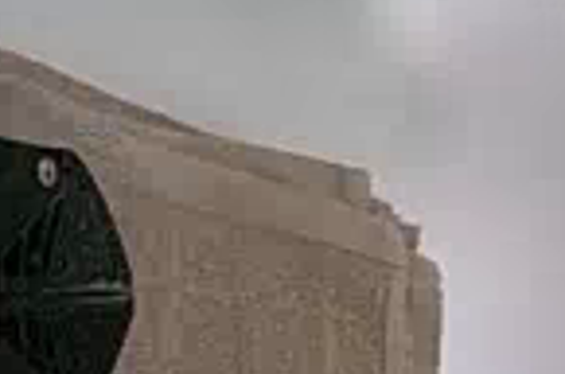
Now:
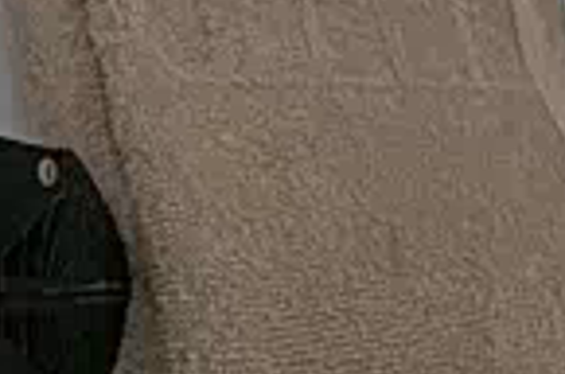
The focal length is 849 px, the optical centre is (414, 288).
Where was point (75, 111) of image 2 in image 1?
out of view
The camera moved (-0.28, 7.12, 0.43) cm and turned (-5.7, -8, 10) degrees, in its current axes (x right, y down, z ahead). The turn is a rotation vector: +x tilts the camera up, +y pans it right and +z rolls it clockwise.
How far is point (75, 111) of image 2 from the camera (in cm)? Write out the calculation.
Same point in image 1: out of view, so can't triangulate
Depth ~ 21.4 cm
